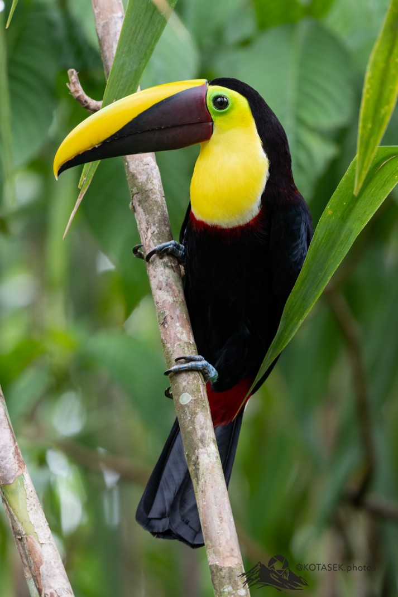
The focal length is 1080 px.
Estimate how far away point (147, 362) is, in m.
1.18
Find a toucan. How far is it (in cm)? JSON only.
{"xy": [211, 254], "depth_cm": 103.0}
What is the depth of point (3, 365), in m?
1.16
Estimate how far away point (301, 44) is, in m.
1.12
